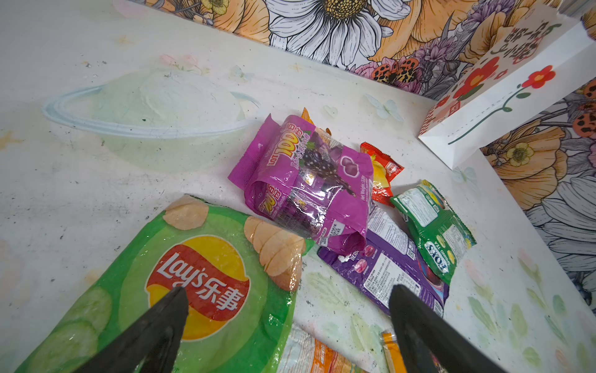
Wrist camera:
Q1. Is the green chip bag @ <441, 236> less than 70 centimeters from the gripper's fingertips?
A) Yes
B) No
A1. A

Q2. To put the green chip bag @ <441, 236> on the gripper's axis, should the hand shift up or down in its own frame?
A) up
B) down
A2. B

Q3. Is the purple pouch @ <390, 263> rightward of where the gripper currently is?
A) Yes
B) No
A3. A

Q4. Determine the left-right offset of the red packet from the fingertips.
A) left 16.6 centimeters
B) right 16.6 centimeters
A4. B

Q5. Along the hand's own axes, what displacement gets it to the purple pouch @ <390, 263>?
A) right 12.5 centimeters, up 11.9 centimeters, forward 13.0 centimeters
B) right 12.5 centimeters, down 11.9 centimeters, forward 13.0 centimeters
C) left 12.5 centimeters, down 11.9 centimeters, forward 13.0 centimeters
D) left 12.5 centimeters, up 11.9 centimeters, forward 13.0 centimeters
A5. B

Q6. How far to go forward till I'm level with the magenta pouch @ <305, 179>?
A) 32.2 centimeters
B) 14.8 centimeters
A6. B

